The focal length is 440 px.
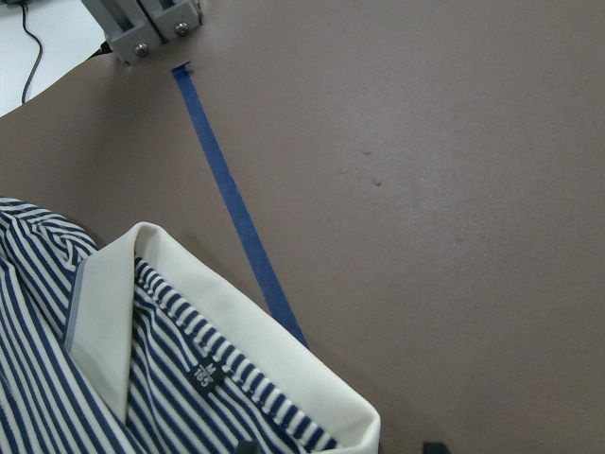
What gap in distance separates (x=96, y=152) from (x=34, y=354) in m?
0.14

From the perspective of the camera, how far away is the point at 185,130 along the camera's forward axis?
0.937 feet

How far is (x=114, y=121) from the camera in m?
0.31

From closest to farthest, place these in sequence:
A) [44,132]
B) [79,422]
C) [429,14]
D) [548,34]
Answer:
[79,422] → [548,34] → [429,14] → [44,132]

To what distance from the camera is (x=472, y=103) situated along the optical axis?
240 mm

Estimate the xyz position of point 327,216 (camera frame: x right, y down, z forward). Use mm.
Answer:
(13, -5, 231)

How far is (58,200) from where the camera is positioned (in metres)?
0.29

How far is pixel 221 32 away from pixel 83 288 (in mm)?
203

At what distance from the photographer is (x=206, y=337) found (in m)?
0.21

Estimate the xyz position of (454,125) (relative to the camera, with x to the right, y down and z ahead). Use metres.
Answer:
(0.082, -0.054, 0.237)

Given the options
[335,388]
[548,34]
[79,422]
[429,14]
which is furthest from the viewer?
[429,14]

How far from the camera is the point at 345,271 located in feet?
0.70

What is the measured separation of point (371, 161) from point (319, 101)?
0.06 m

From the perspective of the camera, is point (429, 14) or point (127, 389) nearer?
point (127, 389)

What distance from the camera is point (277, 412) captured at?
0.606ft

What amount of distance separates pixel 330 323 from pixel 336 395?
35 millimetres

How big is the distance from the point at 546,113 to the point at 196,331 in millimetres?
209

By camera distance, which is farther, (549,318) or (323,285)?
(323,285)

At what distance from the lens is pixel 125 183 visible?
278 millimetres

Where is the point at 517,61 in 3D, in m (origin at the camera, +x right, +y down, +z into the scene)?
(0.120, -0.092, 0.245)

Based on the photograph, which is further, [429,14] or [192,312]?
[429,14]

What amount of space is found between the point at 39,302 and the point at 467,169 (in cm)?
24.5

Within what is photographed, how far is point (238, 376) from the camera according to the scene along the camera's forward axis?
196 mm
